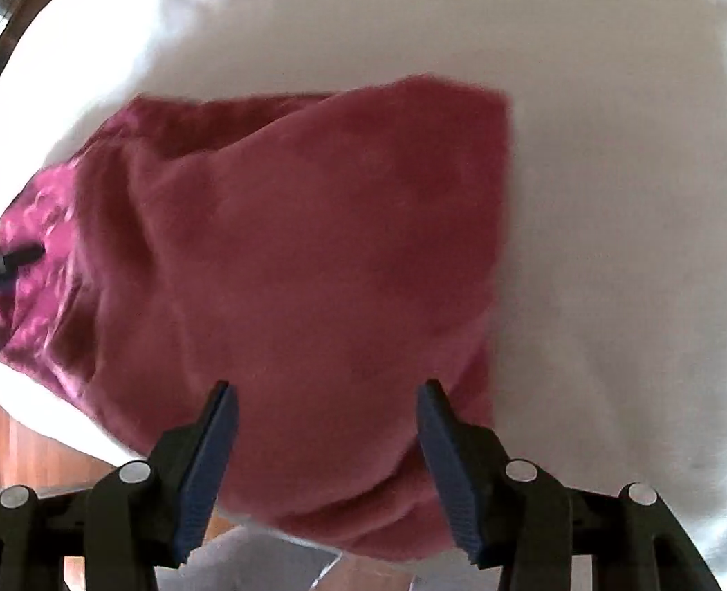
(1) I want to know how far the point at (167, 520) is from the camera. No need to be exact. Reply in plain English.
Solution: Maybe 65mm.
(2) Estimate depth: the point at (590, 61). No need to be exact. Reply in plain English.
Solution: Roughly 191mm from the viewpoint.
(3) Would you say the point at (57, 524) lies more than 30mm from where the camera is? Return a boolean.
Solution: true
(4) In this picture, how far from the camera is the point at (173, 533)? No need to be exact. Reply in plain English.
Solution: 62mm from the camera.
